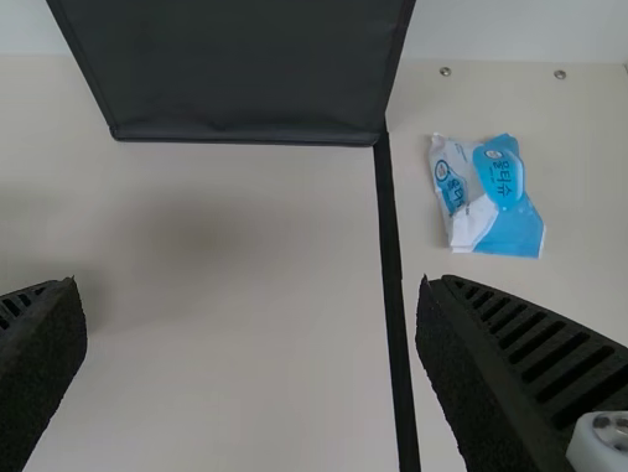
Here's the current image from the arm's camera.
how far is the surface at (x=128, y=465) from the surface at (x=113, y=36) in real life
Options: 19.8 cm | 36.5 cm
36.5 cm
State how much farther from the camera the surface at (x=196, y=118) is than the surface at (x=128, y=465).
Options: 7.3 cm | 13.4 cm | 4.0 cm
13.4 cm
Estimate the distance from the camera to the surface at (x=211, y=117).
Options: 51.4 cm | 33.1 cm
51.4 cm
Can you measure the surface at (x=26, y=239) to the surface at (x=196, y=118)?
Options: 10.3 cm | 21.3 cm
21.3 cm
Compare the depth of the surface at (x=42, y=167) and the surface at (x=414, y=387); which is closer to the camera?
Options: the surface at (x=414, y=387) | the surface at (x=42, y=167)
the surface at (x=414, y=387)
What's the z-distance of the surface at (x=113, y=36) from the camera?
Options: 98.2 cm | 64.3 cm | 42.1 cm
42.1 cm
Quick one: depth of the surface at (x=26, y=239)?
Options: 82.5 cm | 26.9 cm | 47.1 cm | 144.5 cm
47.1 cm
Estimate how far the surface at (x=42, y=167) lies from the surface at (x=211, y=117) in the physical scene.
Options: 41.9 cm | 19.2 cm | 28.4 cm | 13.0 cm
19.2 cm
